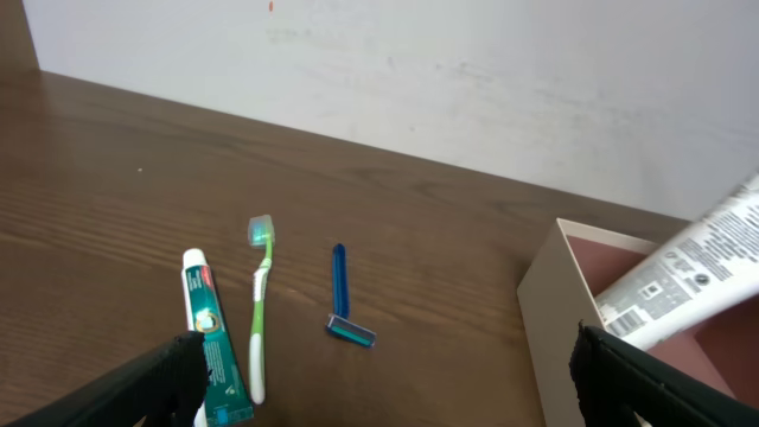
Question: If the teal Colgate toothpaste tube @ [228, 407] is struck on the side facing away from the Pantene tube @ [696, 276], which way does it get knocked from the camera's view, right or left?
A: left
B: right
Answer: B: right

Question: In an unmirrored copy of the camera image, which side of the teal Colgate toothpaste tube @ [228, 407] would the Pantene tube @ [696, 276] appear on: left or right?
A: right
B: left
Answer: A: right

